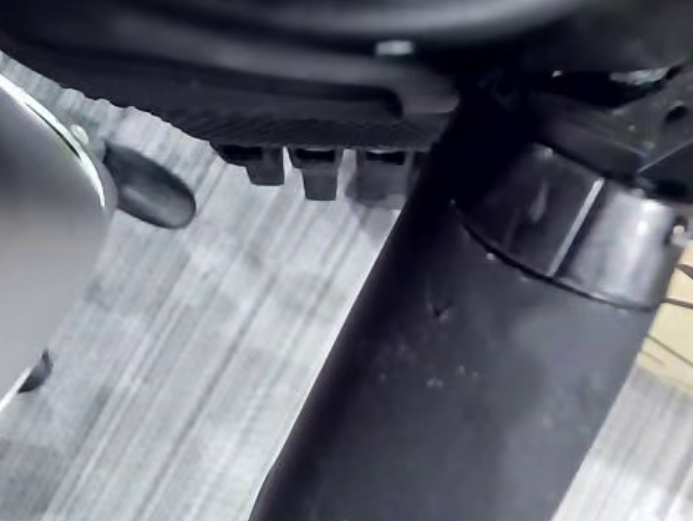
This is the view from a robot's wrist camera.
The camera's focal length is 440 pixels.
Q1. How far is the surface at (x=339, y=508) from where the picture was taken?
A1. 6.1 centimeters.

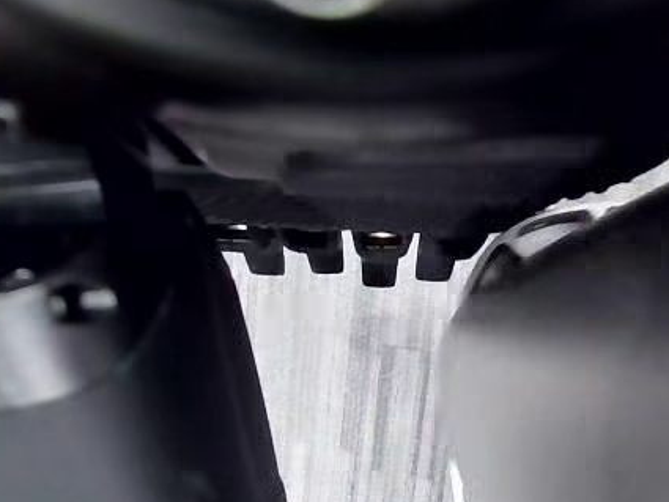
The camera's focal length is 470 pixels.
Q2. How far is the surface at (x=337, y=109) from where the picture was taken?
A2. 5.3 centimeters.

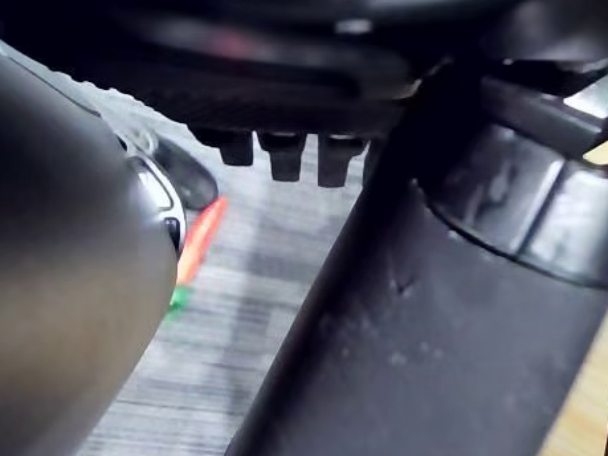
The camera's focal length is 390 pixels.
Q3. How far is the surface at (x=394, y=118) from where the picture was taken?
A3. 7.7 centimeters.

